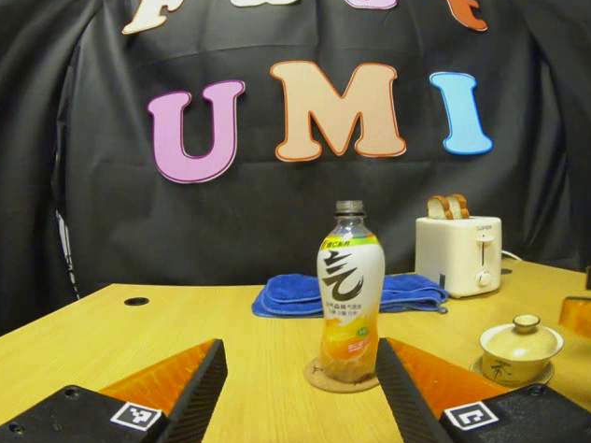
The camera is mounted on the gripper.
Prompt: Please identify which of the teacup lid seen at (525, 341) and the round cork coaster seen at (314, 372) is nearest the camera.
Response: The teacup lid

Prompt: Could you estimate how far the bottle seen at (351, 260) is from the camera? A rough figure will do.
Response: 24 cm

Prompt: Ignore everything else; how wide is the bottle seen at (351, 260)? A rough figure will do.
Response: 5 cm

